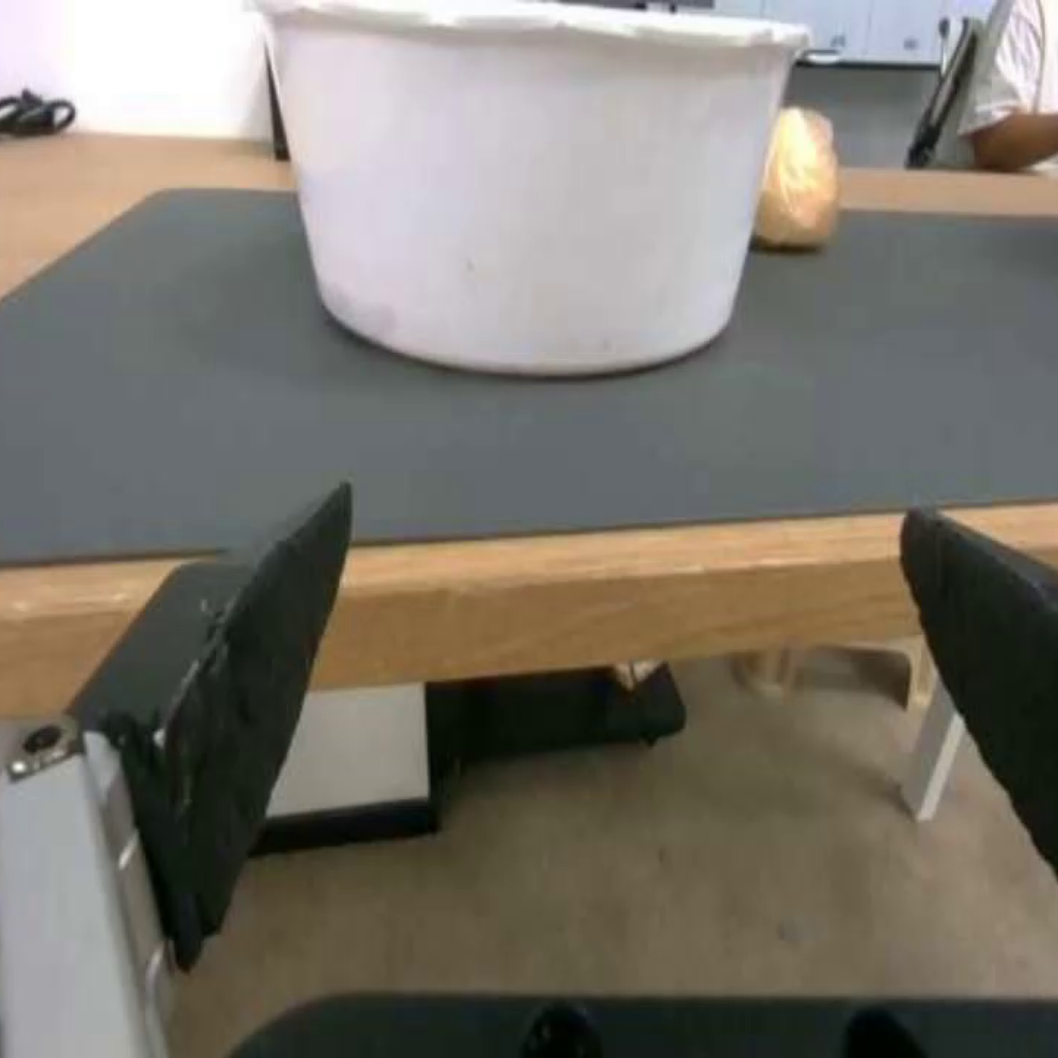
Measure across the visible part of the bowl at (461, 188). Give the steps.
Actual span ≈ 18.8 cm
Endpoints: (297, 188), (763, 188)
Apparent span = 763 - 297 = 466 px
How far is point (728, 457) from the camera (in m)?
0.254
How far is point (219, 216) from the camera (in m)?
0.454
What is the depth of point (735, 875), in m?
1.102
